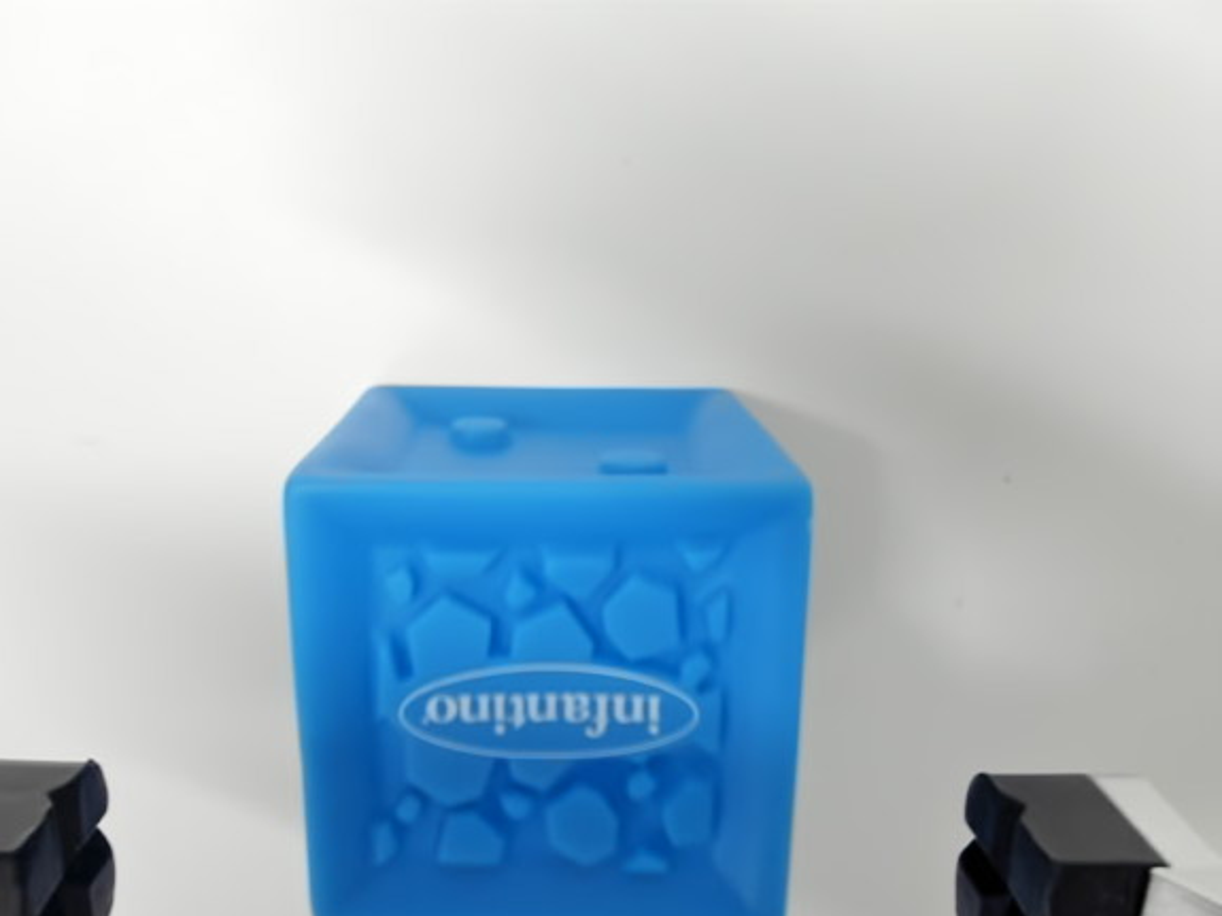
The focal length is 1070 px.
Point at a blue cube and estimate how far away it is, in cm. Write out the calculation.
Position in the image: (549, 583)
Opposite edges: (295, 654), (799, 663)
Apparent span = √((799 − 295)² + (663 − 654)²) = 504 px
Actual span ≈ 5.3 cm
Depth = focal length × actual span ÷ apparent span = 1070 × 5.3 ÷ 504 = 11.3 cm
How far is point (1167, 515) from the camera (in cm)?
16.4
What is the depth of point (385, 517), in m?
0.110
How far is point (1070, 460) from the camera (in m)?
0.162
